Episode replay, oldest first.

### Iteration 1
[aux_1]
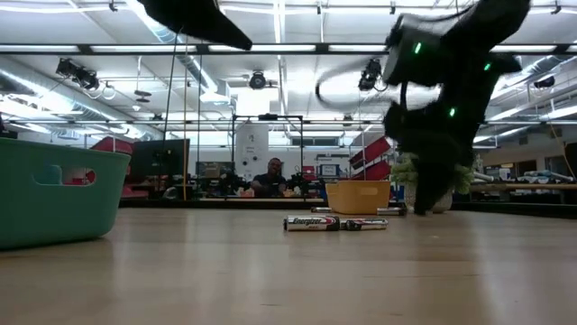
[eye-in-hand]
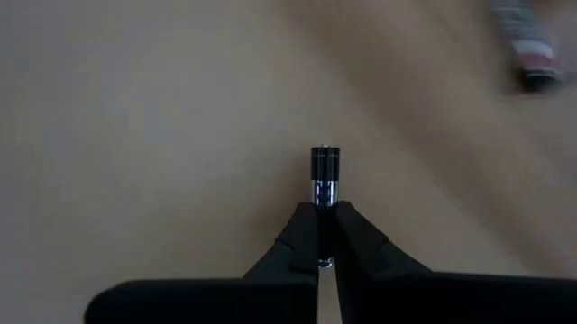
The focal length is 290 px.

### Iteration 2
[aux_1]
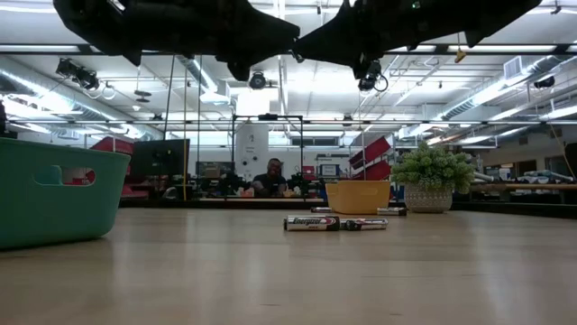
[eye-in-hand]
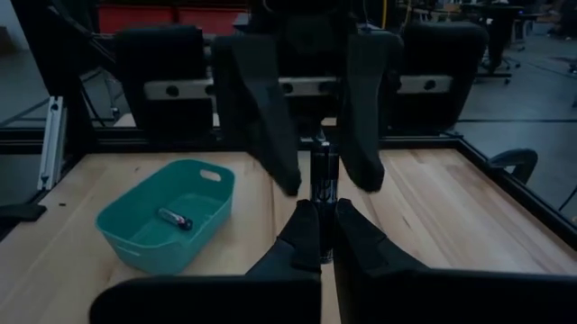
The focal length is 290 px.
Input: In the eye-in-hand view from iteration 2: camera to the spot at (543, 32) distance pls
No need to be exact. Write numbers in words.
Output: four thousand five hundred twenty-nine millimetres
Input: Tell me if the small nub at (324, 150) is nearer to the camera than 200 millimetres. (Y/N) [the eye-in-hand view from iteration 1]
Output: Y
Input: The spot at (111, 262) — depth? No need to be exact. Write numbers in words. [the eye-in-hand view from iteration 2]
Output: three hundred thirty-one millimetres
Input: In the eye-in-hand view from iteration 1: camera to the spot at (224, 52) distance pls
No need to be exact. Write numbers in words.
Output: one hundred fifteen millimetres
